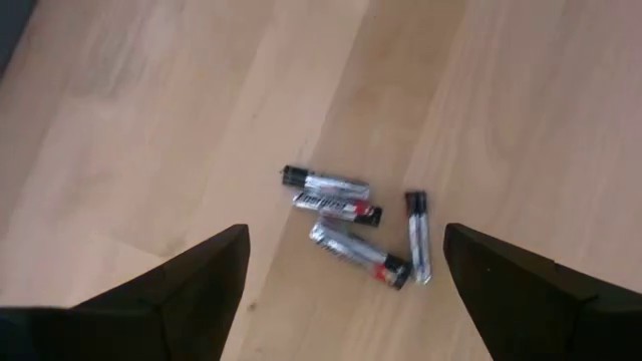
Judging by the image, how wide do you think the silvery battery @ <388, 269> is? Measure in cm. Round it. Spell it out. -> One centimetre.
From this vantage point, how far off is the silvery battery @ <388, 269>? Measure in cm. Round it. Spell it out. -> Fifteen centimetres.
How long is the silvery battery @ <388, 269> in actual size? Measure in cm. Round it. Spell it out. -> Five centimetres.
